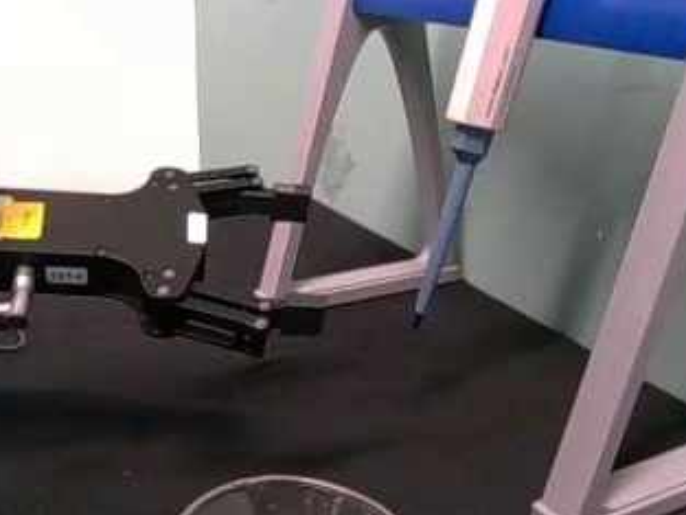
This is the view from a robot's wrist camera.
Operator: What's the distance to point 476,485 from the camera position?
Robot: 42.2cm
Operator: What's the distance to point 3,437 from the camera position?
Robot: 44.0cm
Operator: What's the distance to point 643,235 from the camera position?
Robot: 36.0cm
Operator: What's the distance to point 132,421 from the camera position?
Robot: 46.0cm
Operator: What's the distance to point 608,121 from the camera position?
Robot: 54.3cm
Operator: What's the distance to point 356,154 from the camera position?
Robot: 80.2cm
